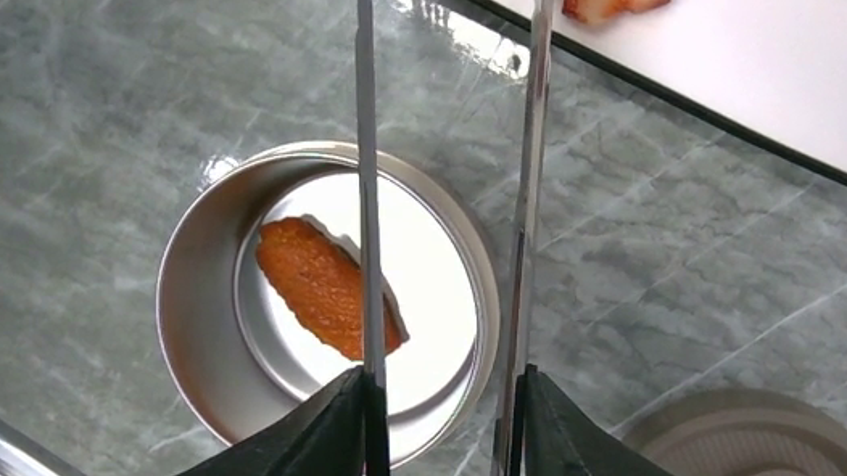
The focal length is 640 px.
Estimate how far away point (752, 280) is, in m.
0.238
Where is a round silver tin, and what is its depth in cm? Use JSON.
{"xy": [240, 356], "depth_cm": 24.9}
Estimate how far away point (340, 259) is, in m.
0.236
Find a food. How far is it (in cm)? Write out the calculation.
Location: (309, 269)
Endpoints: (290, 308), (353, 261)
Size in pixels = sqrt((353 - 290)**2 + (308 - 261)**2) = 79 px
Physical size ~ 3.0 cm
Depth = focal length * physical size / size in pixels = 640 * 3.0 / 79 = 24.3 cm
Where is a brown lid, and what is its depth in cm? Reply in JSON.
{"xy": [738, 444], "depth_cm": 23.8}
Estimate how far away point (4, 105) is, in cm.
26.0
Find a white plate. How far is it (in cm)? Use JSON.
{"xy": [834, 58], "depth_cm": 20.7}
